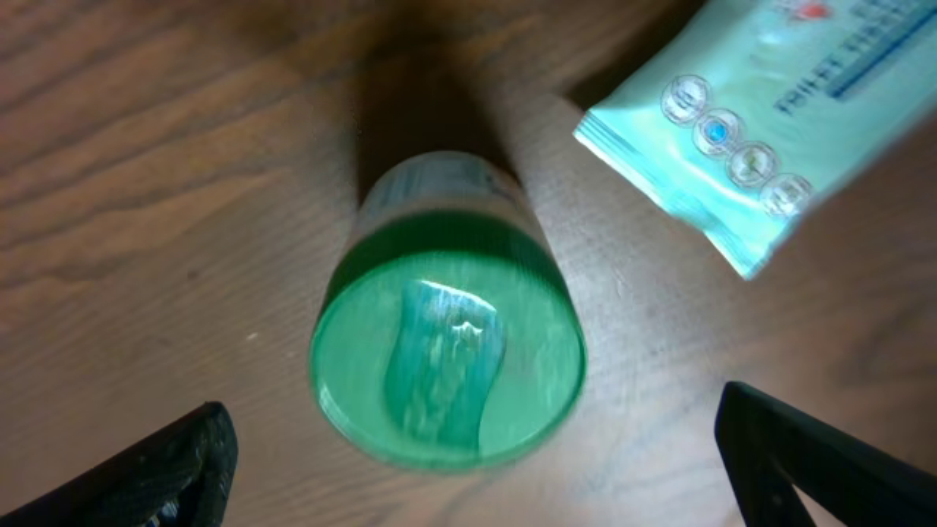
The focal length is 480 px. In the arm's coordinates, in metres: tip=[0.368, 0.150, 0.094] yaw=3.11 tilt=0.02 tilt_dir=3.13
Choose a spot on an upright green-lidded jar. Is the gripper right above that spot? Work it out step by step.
Upright green-lidded jar: at (445, 343)
Spot straight below the gripper: (462, 380)
Offset right in the picture ≈ -0.003 m
Offset up in the picture ≈ 0.010 m
Picture right, in the arm's axes = (cos(yaw), sin(yaw)) = (cos(3.11), sin(3.11)) = (-1.000, 0.032)
Picture up, in the arm's axes = (-sin(yaw), cos(yaw)) = (-0.032, -1.000)
Move = offset right · picture right + offset up · picture up = -0.003 · (-1.000, 0.032) + 0.010 · (-0.032, -1.000) = (0.003, -0.010) m
Goal = tip + move = (0.368, 0.150) + (0.003, -0.010) = (0.371, 0.140) m
Length of the move = √(0.003² + (-0.010)²) = 0.010 m
Lined up (within 0.02 m)? 0.010 < 0.02, so yes
